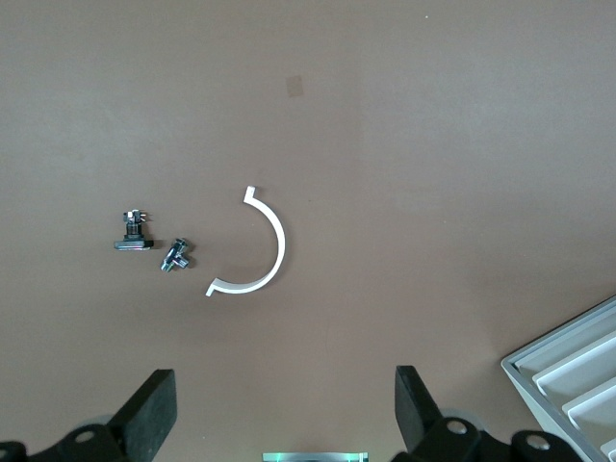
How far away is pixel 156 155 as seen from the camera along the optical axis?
59.0cm

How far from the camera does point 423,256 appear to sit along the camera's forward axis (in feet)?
1.979

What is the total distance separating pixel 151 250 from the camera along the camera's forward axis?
2.029ft

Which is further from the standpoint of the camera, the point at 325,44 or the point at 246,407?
the point at 246,407

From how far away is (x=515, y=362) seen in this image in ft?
2.009

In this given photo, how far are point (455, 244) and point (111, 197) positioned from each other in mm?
564

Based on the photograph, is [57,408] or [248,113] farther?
[57,408]

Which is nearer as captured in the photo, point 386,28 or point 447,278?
point 386,28

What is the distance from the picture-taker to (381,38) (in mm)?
544

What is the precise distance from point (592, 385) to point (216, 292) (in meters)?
0.585

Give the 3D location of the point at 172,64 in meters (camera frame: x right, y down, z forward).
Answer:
(-0.210, -0.260, 0.563)

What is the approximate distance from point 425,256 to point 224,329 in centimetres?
36.0

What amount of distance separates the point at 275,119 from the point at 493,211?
0.369 meters

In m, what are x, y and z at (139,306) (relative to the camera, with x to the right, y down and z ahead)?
(-0.296, 0.123, 0.639)

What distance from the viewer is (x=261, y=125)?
0.575 m

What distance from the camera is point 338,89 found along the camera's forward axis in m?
0.560

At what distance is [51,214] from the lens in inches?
24.17
